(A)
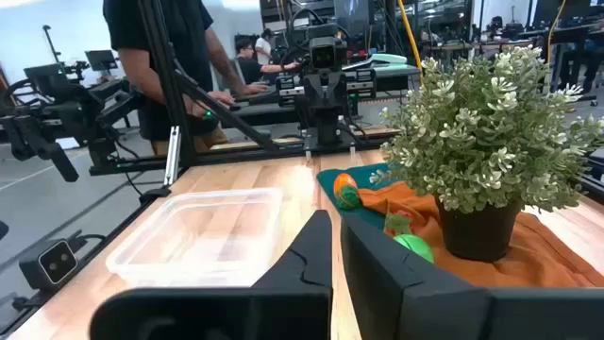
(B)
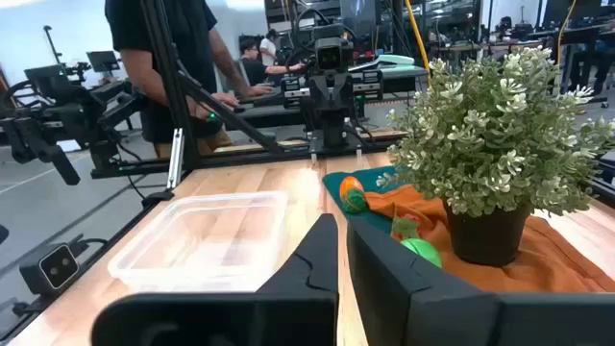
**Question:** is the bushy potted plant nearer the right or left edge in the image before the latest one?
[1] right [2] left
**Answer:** 1

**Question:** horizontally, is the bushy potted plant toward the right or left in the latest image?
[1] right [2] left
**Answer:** 1

